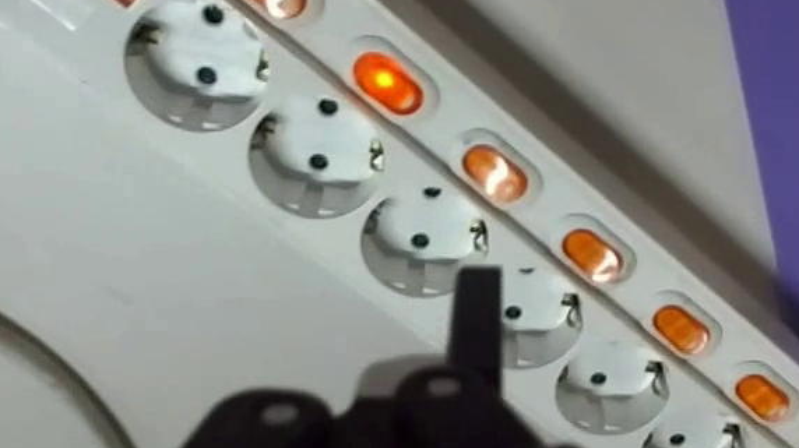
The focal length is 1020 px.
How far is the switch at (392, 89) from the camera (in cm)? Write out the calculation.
Real span ≈ 2.2 cm
Edges: (358, 55), (415, 112)
Span in the image = √((415 − 358)² + (112 − 55)²) = 81 px
Distance from the camera = focal length × real span / span in the image = 1020 × 2.2 / 81 = 27.7 cm
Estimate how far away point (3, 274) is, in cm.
35.7
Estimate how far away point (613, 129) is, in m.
0.342
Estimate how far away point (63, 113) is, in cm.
33.0
